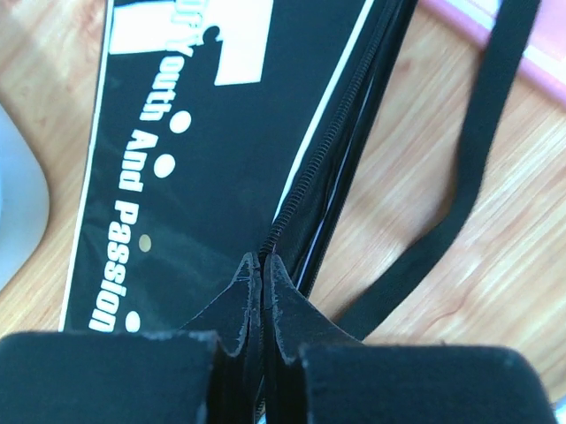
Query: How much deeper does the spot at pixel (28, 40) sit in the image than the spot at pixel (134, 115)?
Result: 0.061 m
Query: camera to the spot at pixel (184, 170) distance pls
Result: 0.186 m
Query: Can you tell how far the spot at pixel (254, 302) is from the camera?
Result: 0.094 m
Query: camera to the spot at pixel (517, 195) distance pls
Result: 0.225 m
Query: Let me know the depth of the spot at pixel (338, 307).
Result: 0.235 m
